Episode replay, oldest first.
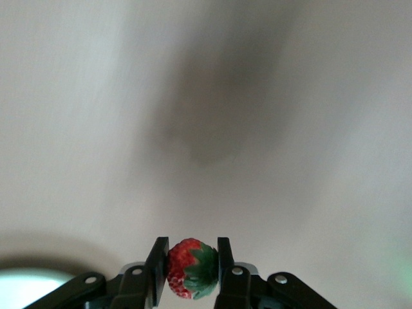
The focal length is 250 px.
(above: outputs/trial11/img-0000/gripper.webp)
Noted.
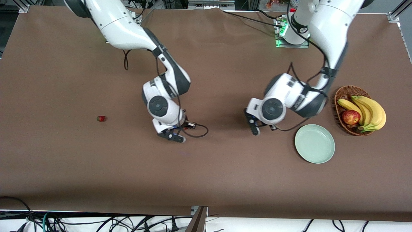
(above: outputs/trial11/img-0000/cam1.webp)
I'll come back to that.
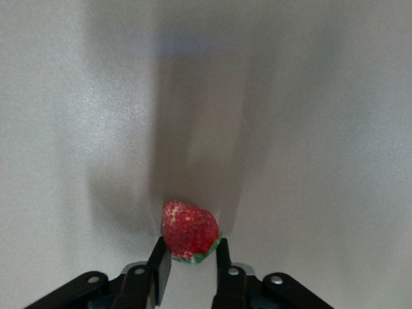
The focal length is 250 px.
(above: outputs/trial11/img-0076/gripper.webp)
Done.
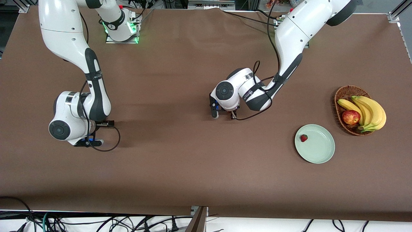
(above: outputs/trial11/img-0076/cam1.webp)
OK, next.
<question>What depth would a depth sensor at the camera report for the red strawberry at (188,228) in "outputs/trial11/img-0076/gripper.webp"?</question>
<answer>5.2 in.</answer>
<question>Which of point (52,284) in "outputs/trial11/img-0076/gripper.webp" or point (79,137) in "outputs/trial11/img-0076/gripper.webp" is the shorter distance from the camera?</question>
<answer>Point (79,137) in "outputs/trial11/img-0076/gripper.webp".</answer>
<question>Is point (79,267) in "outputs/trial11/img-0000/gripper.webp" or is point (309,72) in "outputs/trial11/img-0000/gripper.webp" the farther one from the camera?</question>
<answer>Point (79,267) in "outputs/trial11/img-0000/gripper.webp".</answer>
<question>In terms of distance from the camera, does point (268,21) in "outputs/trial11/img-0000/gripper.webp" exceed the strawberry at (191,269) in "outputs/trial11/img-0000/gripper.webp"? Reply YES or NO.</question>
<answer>YES.</answer>
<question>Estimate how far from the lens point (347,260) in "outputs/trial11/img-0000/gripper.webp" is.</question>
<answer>13.0 in.</answer>
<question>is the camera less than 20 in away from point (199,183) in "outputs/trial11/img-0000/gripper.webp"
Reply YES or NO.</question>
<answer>YES.</answer>
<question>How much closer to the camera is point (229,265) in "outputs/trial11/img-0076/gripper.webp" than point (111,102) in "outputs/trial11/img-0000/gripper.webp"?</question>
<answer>3.1 in.</answer>
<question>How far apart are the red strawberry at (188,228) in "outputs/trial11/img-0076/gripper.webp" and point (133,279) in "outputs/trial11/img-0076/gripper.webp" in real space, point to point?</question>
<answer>1.4 in.</answer>
